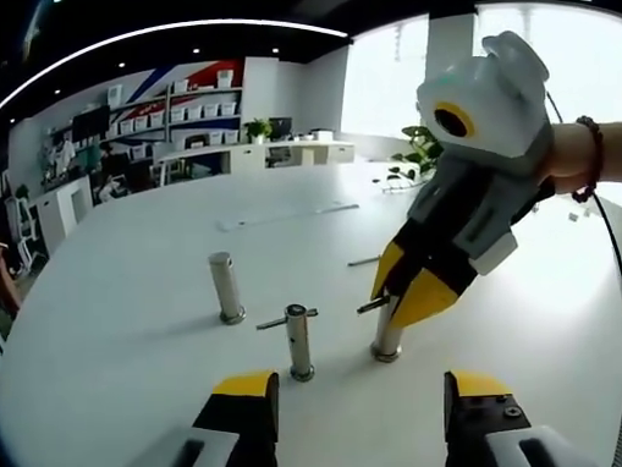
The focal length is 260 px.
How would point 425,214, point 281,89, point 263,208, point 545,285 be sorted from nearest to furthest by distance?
point 425,214, point 545,285, point 263,208, point 281,89

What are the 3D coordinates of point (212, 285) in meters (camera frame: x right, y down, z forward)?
(-0.117, 0.057, 0.283)

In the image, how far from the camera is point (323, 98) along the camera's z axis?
178.00 inches

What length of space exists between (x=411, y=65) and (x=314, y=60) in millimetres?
2686

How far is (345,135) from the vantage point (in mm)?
4102

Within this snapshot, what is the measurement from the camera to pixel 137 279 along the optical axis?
29.4 cm

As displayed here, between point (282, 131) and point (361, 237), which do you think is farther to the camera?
point (282, 131)

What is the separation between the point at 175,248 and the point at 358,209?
363 mm

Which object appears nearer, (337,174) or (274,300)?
(274,300)

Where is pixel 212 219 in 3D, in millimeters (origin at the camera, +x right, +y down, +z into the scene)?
(-199, -31, 493)

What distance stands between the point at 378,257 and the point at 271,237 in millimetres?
167

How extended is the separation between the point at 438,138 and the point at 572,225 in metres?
0.93

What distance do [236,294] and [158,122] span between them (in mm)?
5006

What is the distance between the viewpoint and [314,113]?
484.5 cm

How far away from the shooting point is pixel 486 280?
280mm

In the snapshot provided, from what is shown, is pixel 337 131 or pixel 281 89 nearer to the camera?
pixel 337 131

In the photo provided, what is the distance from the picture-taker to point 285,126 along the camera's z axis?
350.2 cm

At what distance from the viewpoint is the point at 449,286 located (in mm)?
136

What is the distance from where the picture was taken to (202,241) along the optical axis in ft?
1.31

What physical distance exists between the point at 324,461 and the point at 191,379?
0.382 ft

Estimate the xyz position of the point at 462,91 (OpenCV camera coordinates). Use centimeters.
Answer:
(7.2, -7.6, 10.1)

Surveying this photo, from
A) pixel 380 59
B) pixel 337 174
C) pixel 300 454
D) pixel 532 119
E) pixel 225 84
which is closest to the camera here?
pixel 532 119

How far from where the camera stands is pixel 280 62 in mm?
4555
